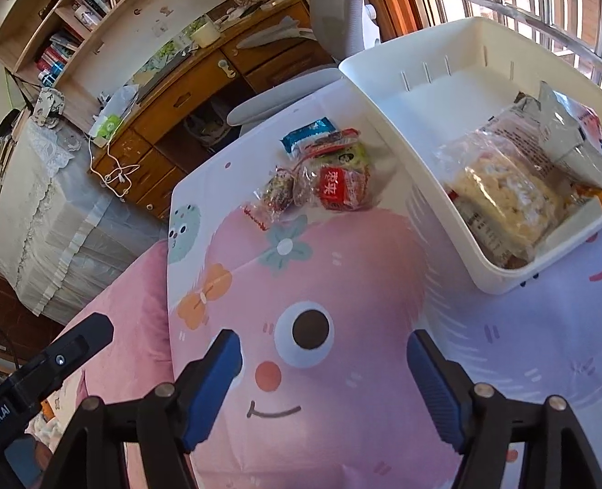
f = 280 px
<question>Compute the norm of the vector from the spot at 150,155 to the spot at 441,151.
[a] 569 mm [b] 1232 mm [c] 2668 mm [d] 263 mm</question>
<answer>b</answer>
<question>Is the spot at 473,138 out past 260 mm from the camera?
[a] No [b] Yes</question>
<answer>a</answer>
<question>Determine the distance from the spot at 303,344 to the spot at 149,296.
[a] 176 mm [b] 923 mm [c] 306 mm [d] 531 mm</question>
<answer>d</answer>
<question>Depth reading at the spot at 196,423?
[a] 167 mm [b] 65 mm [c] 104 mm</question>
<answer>b</answer>
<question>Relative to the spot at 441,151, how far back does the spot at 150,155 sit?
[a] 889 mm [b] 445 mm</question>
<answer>a</answer>
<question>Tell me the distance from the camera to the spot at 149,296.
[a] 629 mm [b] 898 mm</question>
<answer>a</answer>
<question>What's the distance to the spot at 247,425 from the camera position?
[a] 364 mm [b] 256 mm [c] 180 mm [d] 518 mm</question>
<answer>b</answer>
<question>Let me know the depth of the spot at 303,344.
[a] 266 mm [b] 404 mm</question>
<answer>a</answer>
